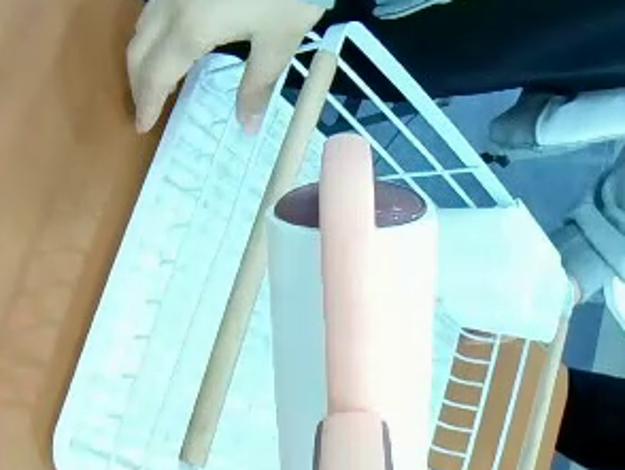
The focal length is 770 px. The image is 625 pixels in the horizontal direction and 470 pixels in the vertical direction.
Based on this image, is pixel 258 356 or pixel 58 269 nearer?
pixel 58 269

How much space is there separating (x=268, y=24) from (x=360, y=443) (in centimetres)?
32.6

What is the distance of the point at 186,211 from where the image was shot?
20.76 inches

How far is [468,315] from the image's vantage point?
695 millimetres

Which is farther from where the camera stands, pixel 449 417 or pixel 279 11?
pixel 449 417

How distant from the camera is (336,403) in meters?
0.166

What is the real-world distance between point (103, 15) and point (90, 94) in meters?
0.054

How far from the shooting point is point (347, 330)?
170mm

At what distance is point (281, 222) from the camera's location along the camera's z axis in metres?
0.219

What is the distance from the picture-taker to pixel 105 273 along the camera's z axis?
0.483 m

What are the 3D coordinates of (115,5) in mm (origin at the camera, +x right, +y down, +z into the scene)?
(-128, -153, 484)

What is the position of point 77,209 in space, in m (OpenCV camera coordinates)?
(-0.145, -0.019, 0.465)

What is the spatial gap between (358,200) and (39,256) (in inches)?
12.33

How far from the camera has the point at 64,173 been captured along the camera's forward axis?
45.8cm

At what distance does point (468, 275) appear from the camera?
2.171 feet

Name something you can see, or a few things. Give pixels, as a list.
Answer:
- white roll (402, 324)

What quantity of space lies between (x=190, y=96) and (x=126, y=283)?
13.6 centimetres

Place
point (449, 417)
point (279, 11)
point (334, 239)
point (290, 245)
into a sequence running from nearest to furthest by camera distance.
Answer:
point (334, 239), point (290, 245), point (279, 11), point (449, 417)
